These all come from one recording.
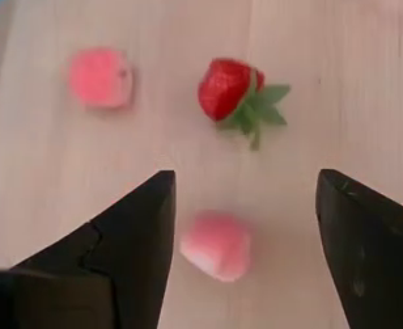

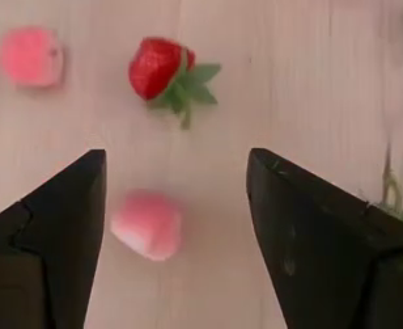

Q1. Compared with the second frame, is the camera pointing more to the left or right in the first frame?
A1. left

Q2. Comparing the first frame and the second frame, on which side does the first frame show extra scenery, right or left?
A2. left

